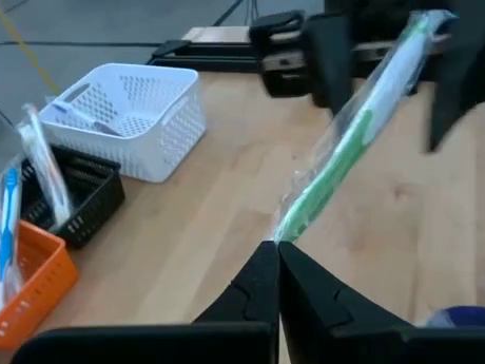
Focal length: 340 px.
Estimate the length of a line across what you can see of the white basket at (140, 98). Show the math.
Physical span ≈ 22.1 cm
Edges: (40, 114), (205, 128)
Apparent span = √((205 - 40)² + (128 - 114)²) = 166 px
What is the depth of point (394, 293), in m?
0.295
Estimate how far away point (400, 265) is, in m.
0.312
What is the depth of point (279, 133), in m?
0.470
